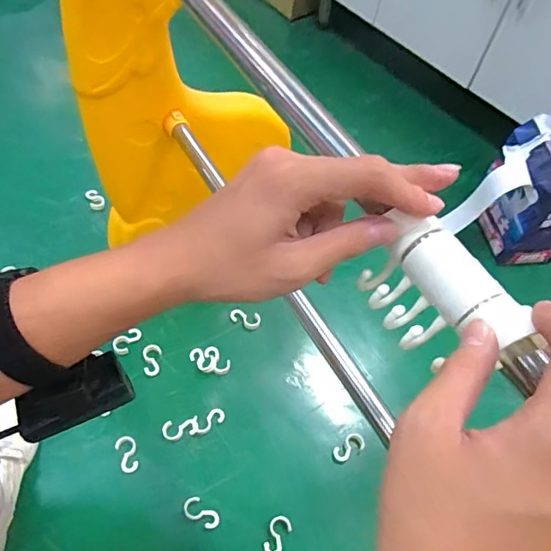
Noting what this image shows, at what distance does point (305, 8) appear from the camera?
1.742m

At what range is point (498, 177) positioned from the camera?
1.096 metres

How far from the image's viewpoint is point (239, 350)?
96.2 cm

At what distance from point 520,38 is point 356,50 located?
0.552m

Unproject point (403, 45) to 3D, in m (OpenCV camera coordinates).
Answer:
(0.361, -0.652, 1.546)

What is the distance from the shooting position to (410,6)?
1.469m

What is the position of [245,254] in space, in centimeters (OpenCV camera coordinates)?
(-1.6, -1.0, 26.3)

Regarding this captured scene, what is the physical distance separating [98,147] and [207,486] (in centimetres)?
55.3

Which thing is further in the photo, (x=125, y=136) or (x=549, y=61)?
(x=549, y=61)

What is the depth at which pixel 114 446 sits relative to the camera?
0.813 metres

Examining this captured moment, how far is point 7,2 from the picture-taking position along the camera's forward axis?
5.609ft

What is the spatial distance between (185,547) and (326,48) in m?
1.541

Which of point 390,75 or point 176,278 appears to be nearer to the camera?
point 176,278

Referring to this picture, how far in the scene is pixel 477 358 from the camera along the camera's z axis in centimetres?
21.6

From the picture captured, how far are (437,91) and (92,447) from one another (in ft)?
4.374

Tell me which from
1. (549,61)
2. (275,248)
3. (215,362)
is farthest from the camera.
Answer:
(549,61)

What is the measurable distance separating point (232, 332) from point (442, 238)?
2.439 feet

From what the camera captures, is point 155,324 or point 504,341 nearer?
point 504,341

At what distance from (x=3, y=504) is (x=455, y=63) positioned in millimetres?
1437

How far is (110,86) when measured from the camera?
661 mm

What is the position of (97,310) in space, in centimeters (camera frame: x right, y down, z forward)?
(-9.6, 1.9, 26.9)

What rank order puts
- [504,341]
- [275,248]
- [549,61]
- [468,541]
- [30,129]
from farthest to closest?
1. [30,129]
2. [549,61]
3. [275,248]
4. [504,341]
5. [468,541]

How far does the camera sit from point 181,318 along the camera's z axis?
3.241ft
